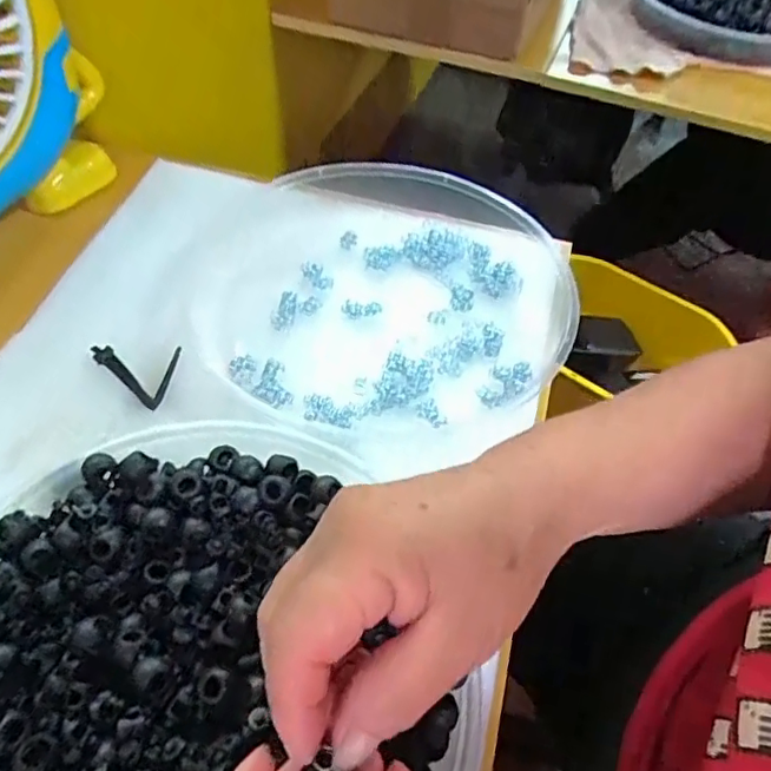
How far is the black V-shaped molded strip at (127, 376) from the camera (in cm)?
38.9
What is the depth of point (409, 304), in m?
0.409
